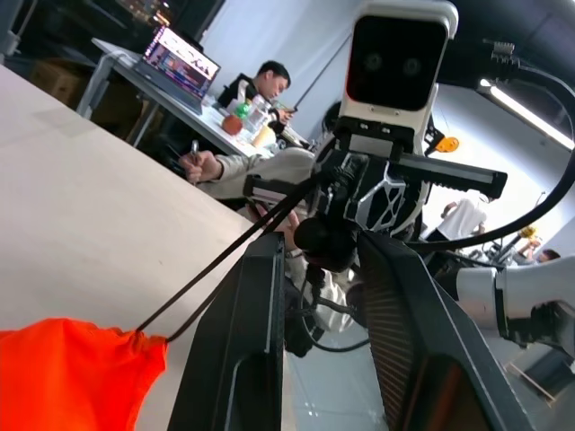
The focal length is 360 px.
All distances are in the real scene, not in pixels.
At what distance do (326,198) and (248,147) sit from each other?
54.31 inches

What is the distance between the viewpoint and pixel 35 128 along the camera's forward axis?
45.5 cm

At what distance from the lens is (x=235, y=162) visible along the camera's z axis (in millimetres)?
1114

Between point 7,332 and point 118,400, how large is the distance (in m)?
0.080

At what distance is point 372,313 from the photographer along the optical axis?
8.4cm

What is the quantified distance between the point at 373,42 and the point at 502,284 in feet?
0.852

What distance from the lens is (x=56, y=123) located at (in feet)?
1.651

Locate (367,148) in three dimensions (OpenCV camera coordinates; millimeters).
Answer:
(35, -30, 156)

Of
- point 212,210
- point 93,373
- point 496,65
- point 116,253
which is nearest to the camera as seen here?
point 496,65

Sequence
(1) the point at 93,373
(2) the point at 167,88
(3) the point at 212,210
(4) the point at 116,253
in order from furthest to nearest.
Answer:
(2) the point at 167,88
(3) the point at 212,210
(4) the point at 116,253
(1) the point at 93,373

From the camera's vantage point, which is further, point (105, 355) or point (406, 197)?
point (105, 355)

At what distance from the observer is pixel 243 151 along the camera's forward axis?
1348 millimetres

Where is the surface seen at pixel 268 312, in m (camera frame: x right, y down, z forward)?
(-0.003, 0.017, 0.064)

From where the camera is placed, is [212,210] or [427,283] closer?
[427,283]

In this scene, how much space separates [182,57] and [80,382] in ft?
4.713

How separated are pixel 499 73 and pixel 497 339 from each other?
0.251m

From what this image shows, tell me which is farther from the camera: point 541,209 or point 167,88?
point 167,88

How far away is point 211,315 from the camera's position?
6.5cm

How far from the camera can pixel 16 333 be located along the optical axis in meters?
0.218

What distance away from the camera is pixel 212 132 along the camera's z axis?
1.300 m

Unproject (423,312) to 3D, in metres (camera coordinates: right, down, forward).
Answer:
(0.025, 0.017, 0.064)

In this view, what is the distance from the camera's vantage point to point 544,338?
0.287 m

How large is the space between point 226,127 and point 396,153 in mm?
1336
